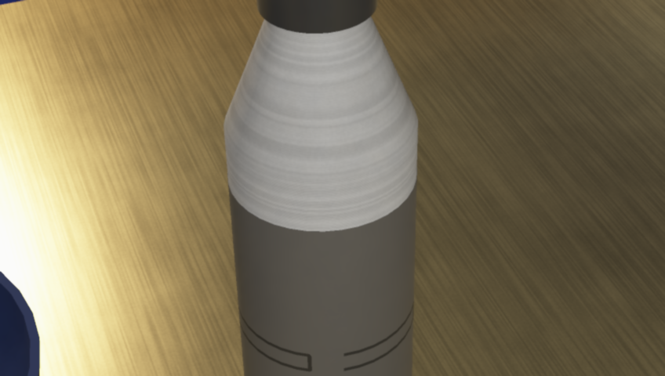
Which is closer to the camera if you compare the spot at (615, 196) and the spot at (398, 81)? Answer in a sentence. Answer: Of the spot at (615, 196) and the spot at (398, 81), the lower depth value goes to the spot at (398, 81).
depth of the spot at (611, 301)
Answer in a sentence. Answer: The estimated depth of the spot at (611, 301) from the camera is 0.466 metres.
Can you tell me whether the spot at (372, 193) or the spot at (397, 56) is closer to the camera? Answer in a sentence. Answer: Of the spot at (372, 193) and the spot at (397, 56), the shallower in depth is the spot at (372, 193).
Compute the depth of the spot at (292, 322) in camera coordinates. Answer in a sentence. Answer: In this image, the depth of the spot at (292, 322) is roughly 0.368 metres.
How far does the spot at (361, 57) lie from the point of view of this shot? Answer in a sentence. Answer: From the viewpoint of this photo, the spot at (361, 57) is 0.332 metres away.
